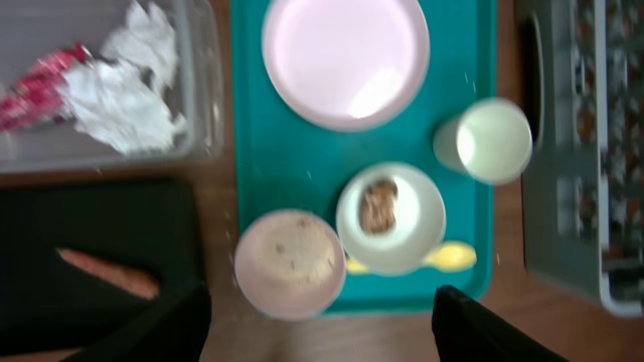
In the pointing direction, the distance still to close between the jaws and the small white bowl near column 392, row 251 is 24.2 centimeters.
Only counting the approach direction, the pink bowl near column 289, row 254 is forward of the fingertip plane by 23.8 centimeters.
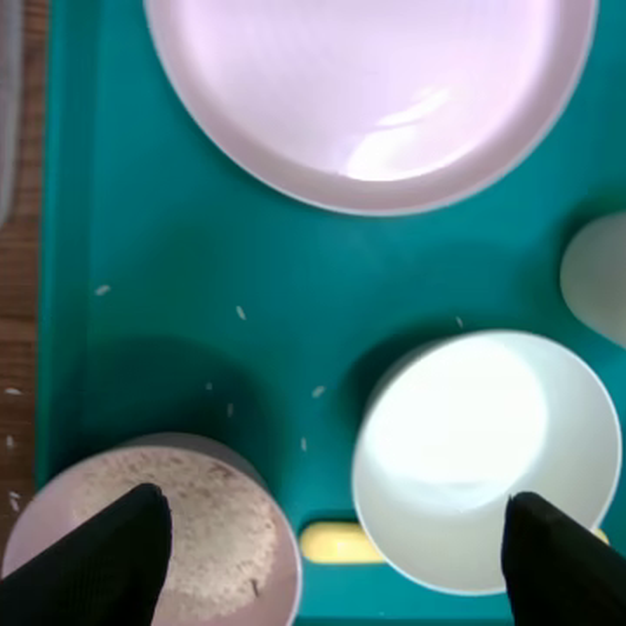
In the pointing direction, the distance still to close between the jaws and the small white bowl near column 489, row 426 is 15.5 centimeters.
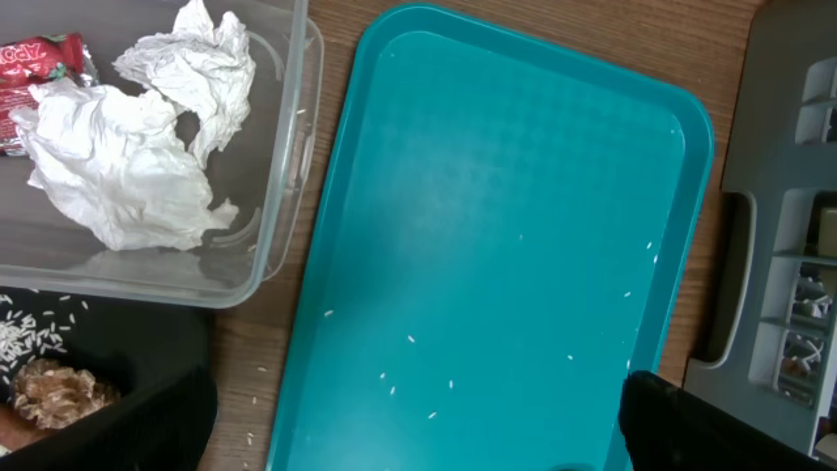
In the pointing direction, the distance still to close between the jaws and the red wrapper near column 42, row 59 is 19.4 centimeters.
